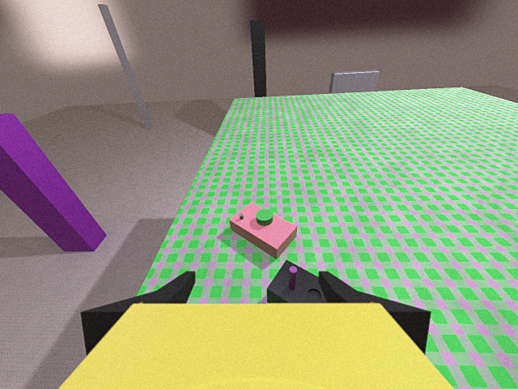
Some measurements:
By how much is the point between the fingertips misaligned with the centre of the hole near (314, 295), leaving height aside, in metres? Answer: About 0.056 metres.
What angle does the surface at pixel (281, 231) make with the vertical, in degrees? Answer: About 90 degrees.
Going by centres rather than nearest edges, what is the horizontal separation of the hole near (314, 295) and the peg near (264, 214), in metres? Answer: About 0.129 metres.
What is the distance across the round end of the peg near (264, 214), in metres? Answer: About 0.025 metres.
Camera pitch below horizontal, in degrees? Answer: About 38 degrees.
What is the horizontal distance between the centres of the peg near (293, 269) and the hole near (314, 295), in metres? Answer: About 0.022 metres.
